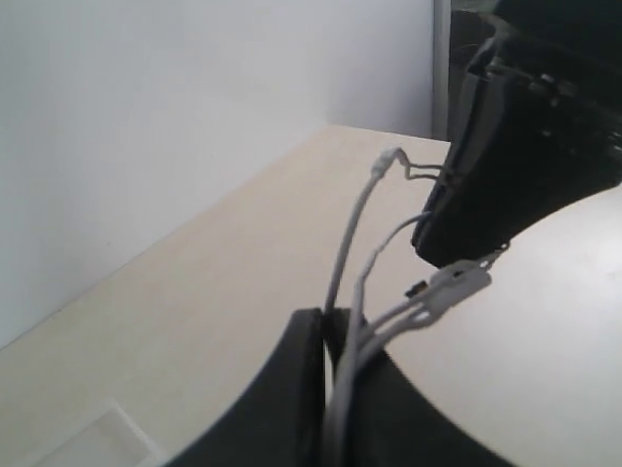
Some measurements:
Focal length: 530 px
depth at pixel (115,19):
64.1 centimetres.
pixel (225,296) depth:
67.4 centimetres.
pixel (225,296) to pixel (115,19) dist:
36.4 centimetres.
